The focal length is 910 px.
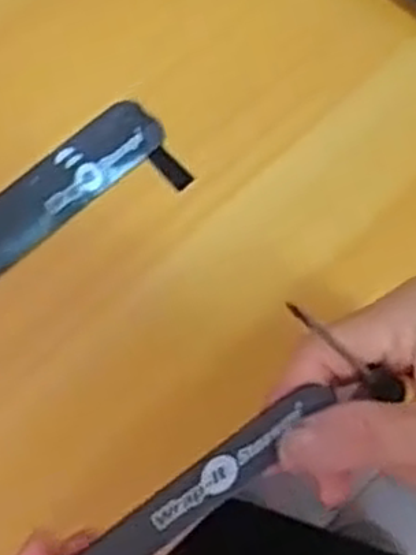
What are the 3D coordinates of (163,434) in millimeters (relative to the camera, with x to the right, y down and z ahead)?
(-19, 66, 402)

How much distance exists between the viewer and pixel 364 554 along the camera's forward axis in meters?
0.535

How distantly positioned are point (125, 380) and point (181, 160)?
0.351ft

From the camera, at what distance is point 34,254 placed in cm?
42.1

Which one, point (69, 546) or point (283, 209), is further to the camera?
point (283, 209)

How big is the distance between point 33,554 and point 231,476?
63 mm

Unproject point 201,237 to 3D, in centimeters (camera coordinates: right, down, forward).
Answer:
(-0.3, -1.9, 42.8)

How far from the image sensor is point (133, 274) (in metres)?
0.422

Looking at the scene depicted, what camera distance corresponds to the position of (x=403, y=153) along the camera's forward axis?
446 millimetres

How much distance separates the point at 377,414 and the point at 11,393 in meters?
0.182

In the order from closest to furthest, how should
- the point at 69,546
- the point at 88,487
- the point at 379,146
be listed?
the point at 69,546, the point at 88,487, the point at 379,146

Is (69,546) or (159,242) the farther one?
(159,242)

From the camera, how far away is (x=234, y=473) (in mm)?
292

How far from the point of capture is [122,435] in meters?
0.402

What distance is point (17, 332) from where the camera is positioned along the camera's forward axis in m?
0.414

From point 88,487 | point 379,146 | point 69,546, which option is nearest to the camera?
point 69,546

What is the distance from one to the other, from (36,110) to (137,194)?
0.068 metres

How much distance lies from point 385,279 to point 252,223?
6.6 cm

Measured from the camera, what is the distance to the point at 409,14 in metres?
0.453

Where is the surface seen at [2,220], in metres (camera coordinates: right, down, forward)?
(-0.097, -0.027, 0.427)

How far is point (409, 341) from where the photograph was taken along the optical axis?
291 mm

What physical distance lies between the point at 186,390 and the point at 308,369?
11.5 centimetres
